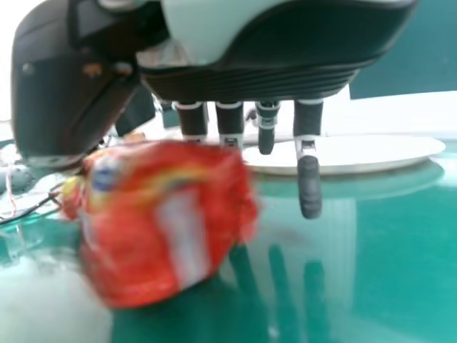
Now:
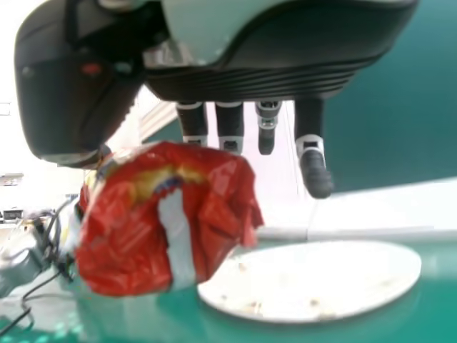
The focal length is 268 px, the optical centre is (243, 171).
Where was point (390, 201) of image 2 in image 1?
[412, 98]
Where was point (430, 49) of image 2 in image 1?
out of view
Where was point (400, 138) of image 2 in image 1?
[422, 38]
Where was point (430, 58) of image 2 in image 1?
out of view
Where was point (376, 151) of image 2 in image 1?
[398, 50]
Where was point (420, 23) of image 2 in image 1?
out of view
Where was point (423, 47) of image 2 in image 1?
out of view
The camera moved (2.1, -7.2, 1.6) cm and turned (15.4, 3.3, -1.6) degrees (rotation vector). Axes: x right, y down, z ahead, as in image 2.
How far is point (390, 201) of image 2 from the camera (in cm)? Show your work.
Match in image 1: (412, 98)
Lens distortion: too large to triangulate
Estimated depth ≈ 53.8 cm
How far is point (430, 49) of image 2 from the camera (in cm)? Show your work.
Match in image 1: out of view, so can't triangulate
Estimated depth ≈ 49.5 cm
